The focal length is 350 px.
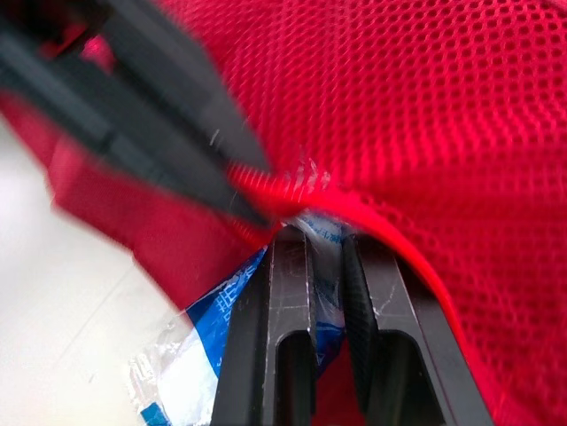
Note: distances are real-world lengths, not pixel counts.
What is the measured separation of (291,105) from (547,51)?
7.5cm

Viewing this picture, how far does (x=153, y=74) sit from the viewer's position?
74mm

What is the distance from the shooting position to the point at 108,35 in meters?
0.07

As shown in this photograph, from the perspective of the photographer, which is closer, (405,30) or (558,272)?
(558,272)

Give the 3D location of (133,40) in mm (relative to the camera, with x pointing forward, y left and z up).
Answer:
(73, 32, 36)

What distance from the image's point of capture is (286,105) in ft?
0.38

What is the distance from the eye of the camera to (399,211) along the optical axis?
90mm

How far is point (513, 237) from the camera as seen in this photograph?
0.284ft

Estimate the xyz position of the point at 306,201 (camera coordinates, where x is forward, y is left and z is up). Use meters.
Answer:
(0.080, -0.005, 0.002)

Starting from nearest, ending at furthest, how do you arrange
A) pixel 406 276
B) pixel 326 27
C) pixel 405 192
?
1. pixel 406 276
2. pixel 405 192
3. pixel 326 27

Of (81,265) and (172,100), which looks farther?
(81,265)

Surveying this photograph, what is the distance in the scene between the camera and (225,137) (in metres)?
0.08

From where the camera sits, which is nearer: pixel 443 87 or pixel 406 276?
pixel 406 276

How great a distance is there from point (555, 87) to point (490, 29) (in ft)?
0.08

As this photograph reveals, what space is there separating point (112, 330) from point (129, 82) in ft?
0.31

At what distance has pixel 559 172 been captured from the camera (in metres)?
0.09

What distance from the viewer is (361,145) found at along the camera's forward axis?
0.330 feet

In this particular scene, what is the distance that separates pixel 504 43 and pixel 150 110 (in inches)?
3.94

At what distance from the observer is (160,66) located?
0.07 meters

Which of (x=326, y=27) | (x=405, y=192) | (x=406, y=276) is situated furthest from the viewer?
(x=326, y=27)

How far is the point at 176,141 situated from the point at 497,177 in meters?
0.08

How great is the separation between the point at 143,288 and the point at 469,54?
13.6 centimetres

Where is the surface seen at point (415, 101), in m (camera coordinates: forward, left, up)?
(0.102, -0.039, 0.033)
